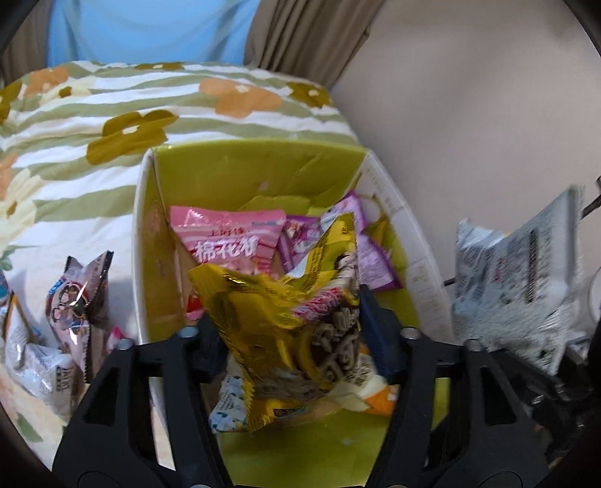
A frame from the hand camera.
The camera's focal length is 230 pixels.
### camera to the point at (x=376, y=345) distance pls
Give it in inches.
3.1 inches

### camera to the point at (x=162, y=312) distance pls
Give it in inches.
5.7 inches

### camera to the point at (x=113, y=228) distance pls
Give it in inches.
14.0 inches

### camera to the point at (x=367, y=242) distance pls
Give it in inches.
9.1 inches

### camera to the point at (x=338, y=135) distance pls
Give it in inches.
30.2 inches

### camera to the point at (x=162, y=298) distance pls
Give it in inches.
6.0 inches

